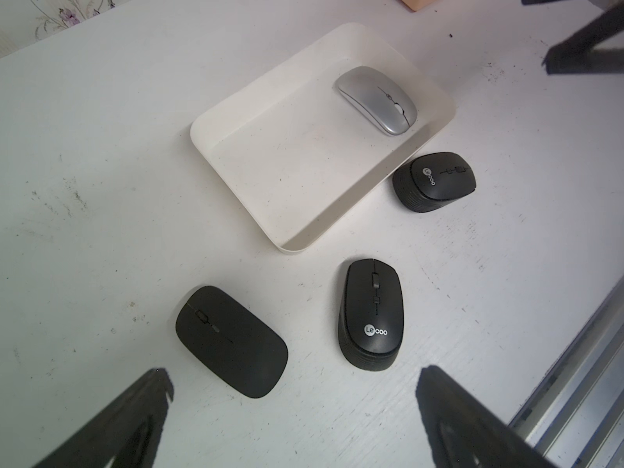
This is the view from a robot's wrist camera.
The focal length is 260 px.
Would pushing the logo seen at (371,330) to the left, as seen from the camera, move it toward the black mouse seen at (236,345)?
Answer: yes
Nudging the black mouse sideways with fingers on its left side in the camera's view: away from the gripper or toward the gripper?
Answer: toward the gripper
